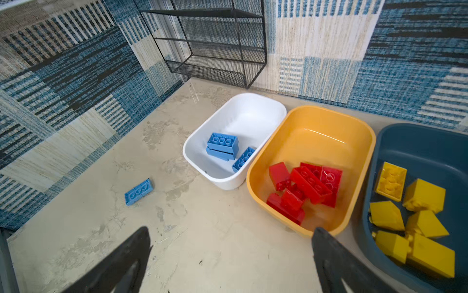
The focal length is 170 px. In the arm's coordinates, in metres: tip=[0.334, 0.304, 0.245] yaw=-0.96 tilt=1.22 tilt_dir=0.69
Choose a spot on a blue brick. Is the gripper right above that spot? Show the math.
Blue brick: at (223, 142)
Spot straight below the gripper: (259, 281)
Gap right in the image ≈ -0.045 m
Gap up in the image ≈ 0.220 m
Image right, in the arm's axes = (cos(yaw), sin(yaw)) = (cos(-0.96), sin(-0.96)) = (0.574, -0.819)
Image up, in the arm's axes = (-sin(yaw), cos(yaw)) = (0.819, 0.574)
Move = gap right × image right + gap up × image up = -0.045 × (0.574, -0.819) + 0.220 × (0.819, 0.574) = (0.154, 0.163) m
Goal = tip + move = (0.334, 0.304) + (0.154, 0.163) = (0.488, 0.467) m
Distance to move = √(0.154² + 0.163²) = 0.224 m
Lined up (within 0.02 m)? 0.224 ≥ 0.02, so no
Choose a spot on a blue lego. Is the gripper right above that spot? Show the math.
Blue lego: at (143, 188)
Spot straight below the gripper: (259, 281)
Gap right in the image ≈ -0.259 m
Gap up in the image ≈ 0.174 m
Image right, in the arm's axes = (cos(yaw), sin(yaw)) = (cos(-0.96), sin(-0.96)) = (0.574, -0.819)
Image up, in the arm's axes = (-sin(yaw), cos(yaw)) = (0.819, 0.574)
Move = gap right × image right + gap up × image up = -0.259 × (0.574, -0.819) + 0.174 × (0.819, 0.574) = (-0.006, 0.312) m
Goal = tip + move = (0.334, 0.304) + (-0.006, 0.312) = (0.328, 0.616) m
Distance to move = √((-0.006)² + 0.312²) = 0.312 m
Lined up (within 0.02 m)? 0.312 ≥ 0.02, so no
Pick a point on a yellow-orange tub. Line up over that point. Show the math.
Yellow-orange tub: at (322, 136)
Spot straight below the gripper: (259, 281)
Gap right in the image ≈ 0.180 m
Gap up in the image ≈ 0.245 m
Image right, in the arm's axes = (cos(yaw), sin(yaw)) = (cos(-0.96), sin(-0.96)) = (0.574, -0.819)
Image up, in the arm's axes = (-sin(yaw), cos(yaw)) = (0.819, 0.574)
Move = gap right × image right + gap up × image up = 0.180 × (0.574, -0.819) + 0.245 × (0.819, 0.574) = (0.304, -0.007) m
Goal = tip + move = (0.334, 0.304) + (0.304, -0.007) = (0.638, 0.297) m
Distance to move = √(0.304² + (-0.007)²) = 0.304 m
Lined up already (within 0.02 m)? 0.304 ≥ 0.02, so no
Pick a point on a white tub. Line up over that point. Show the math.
White tub: at (251, 115)
Spot straight below the gripper: (259, 281)
Gap right in the image ≈ 0.022 m (measured in the arm's xy plane; from this camera angle, the point appears left of the landing spot)
Gap up in the image ≈ 0.358 m
Image right, in the arm's axes = (cos(yaw), sin(yaw)) = (cos(-0.96), sin(-0.96)) = (0.574, -0.819)
Image up, in the arm's axes = (-sin(yaw), cos(yaw)) = (0.819, 0.574)
Move = gap right × image right + gap up × image up = 0.022 × (0.574, -0.819) + 0.358 × (0.819, 0.574) = (0.306, 0.187) m
Goal = tip + move = (0.334, 0.304) + (0.306, 0.187) = (0.640, 0.491) m
Distance to move = √(0.306² + 0.187²) = 0.359 m
Lined up already (within 0.02 m)? 0.359 ≥ 0.02, so no
